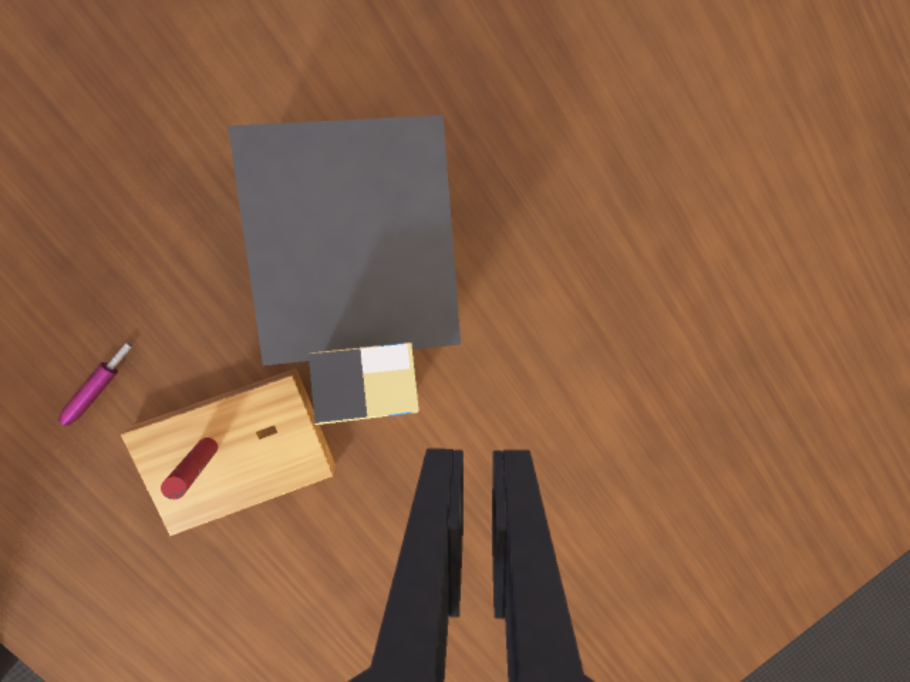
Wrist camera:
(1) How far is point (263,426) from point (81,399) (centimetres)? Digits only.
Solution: 10
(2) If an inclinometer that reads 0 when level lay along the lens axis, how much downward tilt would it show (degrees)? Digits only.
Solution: 77
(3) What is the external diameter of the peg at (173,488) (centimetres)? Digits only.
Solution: 1
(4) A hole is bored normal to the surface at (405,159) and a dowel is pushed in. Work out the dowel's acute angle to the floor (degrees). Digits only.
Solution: 90
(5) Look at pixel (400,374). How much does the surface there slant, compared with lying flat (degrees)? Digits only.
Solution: 16
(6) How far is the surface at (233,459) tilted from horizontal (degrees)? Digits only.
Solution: 0
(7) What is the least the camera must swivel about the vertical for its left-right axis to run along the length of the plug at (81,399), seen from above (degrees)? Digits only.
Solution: 49
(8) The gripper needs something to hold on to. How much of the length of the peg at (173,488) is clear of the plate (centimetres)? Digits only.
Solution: 5
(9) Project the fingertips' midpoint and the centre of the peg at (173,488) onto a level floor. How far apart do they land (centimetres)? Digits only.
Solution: 13
